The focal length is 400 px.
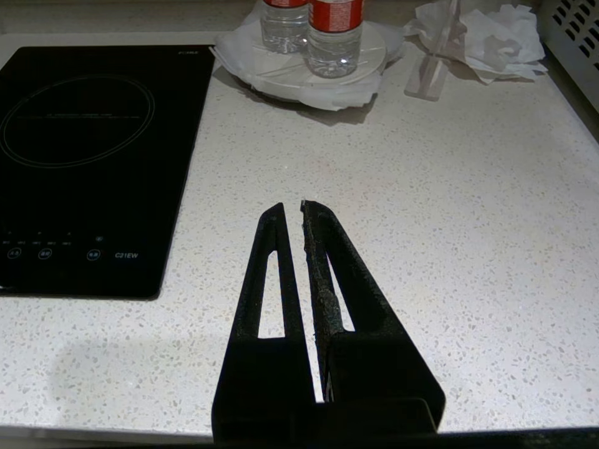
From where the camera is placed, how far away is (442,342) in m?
0.316

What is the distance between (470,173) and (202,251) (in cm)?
28.3

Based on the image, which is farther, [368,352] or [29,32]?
[29,32]

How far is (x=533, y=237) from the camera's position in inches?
15.06

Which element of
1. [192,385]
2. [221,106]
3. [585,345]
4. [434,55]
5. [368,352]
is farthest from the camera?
[434,55]

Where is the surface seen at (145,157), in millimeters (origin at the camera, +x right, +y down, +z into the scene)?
(-168, -73, 427)

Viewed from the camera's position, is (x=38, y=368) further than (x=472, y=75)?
No

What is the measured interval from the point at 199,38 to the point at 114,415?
0.519 meters

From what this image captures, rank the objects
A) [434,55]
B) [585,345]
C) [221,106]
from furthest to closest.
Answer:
[434,55], [221,106], [585,345]

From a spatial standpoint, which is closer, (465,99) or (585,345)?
(585,345)

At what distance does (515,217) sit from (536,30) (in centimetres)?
31.2

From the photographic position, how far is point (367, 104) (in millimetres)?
502

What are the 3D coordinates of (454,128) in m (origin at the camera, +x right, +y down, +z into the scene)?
(0.177, -0.111, 0.478)

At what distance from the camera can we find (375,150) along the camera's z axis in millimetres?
450

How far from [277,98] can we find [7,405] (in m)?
0.401

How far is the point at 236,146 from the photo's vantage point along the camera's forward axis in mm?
448

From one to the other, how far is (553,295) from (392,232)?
0.137m

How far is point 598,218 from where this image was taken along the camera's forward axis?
1.312ft

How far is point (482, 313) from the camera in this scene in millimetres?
333

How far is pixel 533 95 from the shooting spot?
1.710 feet

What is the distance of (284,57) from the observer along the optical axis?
509 millimetres

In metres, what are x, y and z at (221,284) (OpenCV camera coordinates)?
(-0.067, 0.051, 0.338)

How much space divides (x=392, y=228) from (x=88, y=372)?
0.282m
